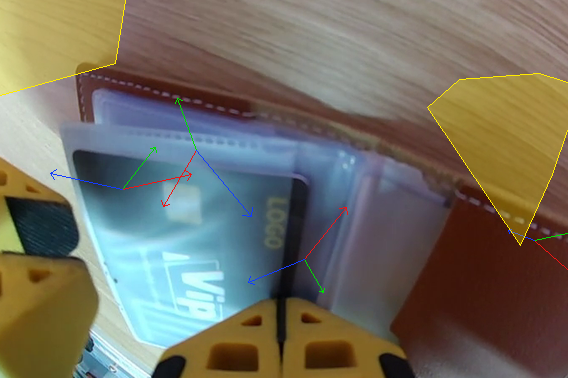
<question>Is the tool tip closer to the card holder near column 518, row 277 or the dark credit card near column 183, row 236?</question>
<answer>dark credit card</answer>
